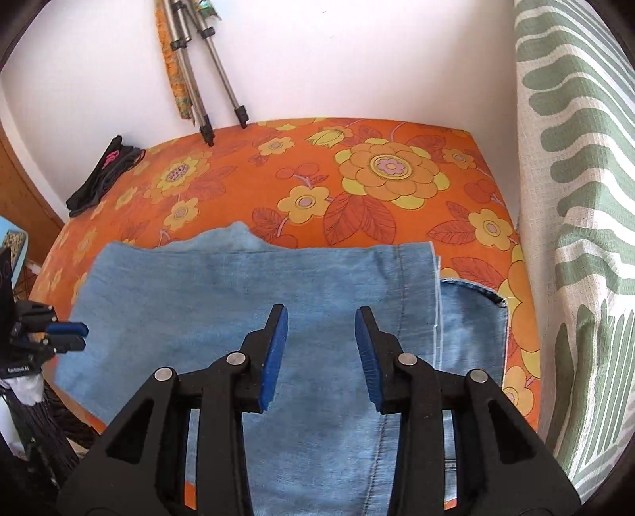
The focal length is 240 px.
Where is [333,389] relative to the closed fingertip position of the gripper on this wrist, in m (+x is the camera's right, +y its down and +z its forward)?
(0.010, 0.068, 0.035)

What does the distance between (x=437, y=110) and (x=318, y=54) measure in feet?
0.863

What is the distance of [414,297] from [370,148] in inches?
11.60

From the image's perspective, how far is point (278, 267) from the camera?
0.227 meters

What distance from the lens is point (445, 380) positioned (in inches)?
2.73

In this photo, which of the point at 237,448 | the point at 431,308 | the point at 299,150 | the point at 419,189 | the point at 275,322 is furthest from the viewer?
the point at 299,150

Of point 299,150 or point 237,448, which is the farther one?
point 299,150

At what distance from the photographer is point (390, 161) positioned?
359 millimetres

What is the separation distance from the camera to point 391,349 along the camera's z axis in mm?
84

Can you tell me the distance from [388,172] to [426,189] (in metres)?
0.065

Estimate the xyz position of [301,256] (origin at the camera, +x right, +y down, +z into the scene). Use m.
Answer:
(-0.017, 0.004, 0.226)

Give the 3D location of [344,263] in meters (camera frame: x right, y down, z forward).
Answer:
(0.023, 0.009, 0.214)

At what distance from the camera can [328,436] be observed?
14.5 cm

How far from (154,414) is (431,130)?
21.61 inches

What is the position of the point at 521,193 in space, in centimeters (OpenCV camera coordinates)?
(27.3, -8.0, 23.6)

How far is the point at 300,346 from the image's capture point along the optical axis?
0.189 m

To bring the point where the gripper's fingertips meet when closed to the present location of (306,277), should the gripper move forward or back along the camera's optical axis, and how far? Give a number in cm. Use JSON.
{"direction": "forward", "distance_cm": 8.8}

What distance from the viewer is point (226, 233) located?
10.65 inches

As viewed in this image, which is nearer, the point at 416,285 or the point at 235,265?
the point at 416,285

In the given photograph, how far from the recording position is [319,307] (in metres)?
0.203

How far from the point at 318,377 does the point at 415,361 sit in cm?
12.0

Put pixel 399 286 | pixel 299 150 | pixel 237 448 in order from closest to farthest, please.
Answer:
pixel 237 448 < pixel 399 286 < pixel 299 150

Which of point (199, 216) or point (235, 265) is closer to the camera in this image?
point (235, 265)

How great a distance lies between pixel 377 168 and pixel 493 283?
23.5cm

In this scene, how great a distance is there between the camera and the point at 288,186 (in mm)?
346

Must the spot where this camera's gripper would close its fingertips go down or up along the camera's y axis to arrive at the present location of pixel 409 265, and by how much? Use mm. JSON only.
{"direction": "up", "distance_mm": 25}

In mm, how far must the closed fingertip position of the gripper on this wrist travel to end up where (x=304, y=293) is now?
83
